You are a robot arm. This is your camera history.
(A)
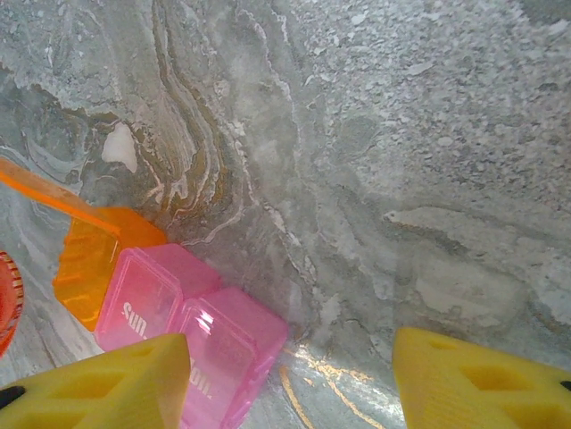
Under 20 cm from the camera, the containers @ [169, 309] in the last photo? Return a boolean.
True
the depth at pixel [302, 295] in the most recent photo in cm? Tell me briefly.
Approximately 10.9 cm.
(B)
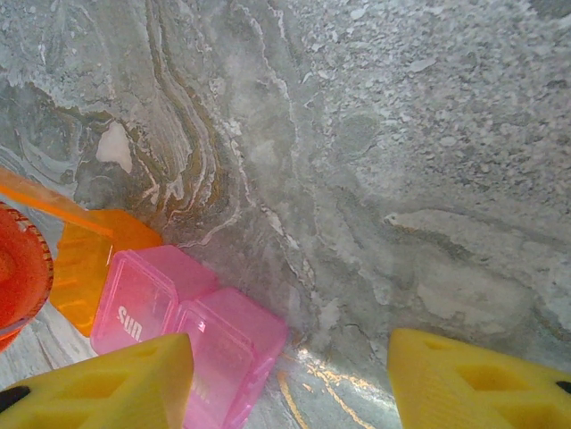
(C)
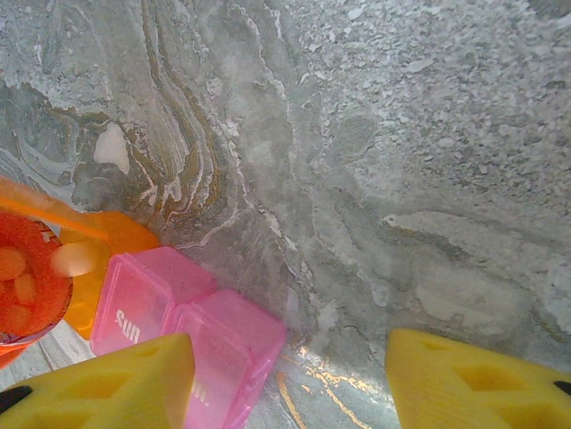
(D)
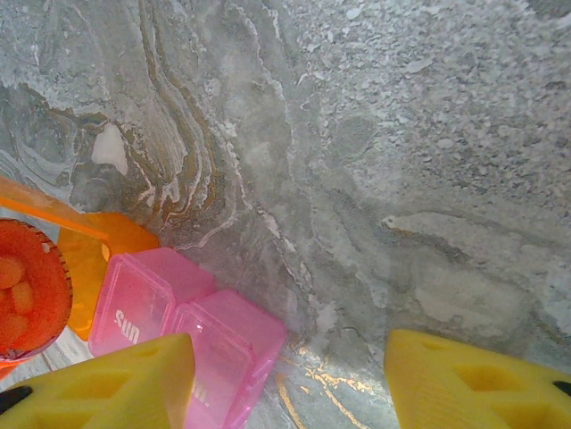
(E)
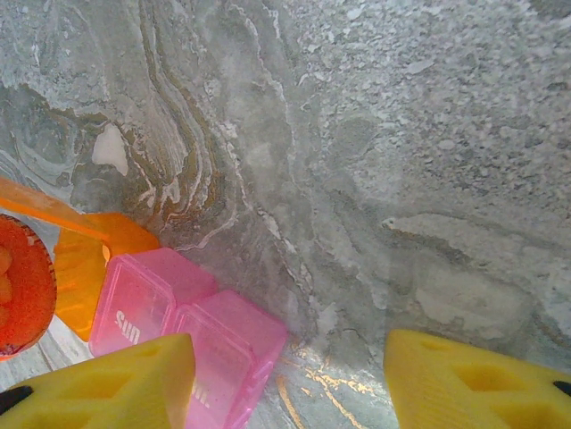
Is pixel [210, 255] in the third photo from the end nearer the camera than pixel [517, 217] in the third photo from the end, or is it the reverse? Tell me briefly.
Pixel [517, 217] in the third photo from the end.
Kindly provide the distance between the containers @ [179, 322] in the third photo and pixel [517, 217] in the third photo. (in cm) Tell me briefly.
About 9.1 cm.
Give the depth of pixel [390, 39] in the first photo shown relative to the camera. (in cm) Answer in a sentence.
It's roughly 9.4 cm from the lens.
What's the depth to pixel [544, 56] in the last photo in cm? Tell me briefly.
7.5 cm, roughly.
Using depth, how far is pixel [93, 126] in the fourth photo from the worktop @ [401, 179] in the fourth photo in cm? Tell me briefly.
roughly 12.3 cm
